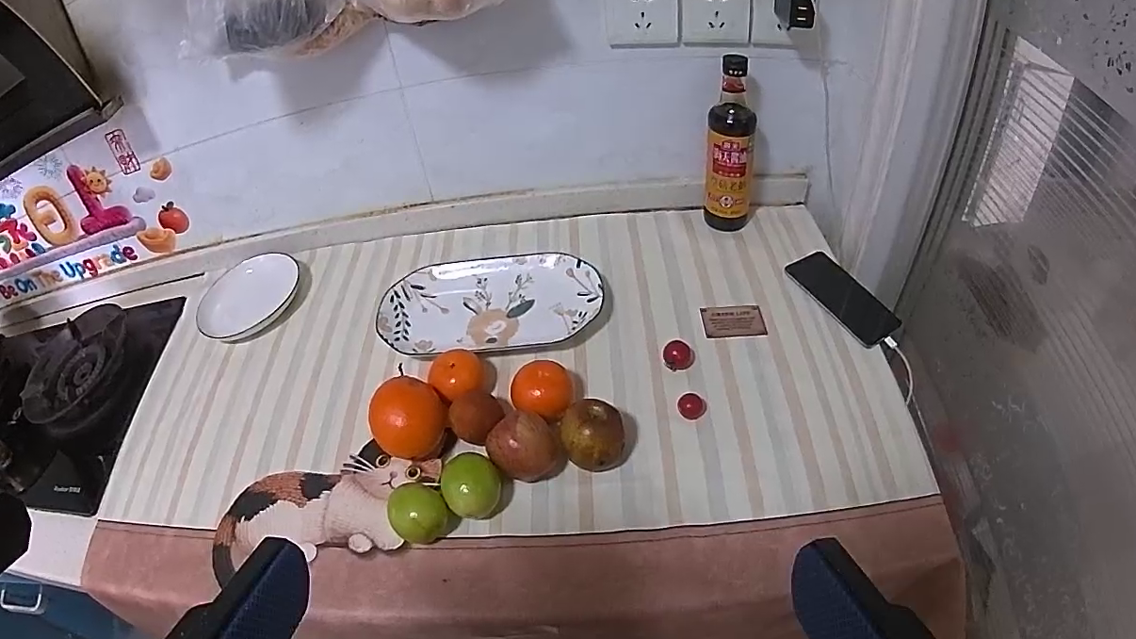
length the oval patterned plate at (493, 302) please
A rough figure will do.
Roughly 28 cm.
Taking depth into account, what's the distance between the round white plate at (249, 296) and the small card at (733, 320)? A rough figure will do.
Somewhere around 68 cm.
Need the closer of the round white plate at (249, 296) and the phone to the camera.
The phone, it seems.
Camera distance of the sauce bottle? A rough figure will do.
Approximately 67 cm.
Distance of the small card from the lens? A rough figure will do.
I'd estimate 66 cm.
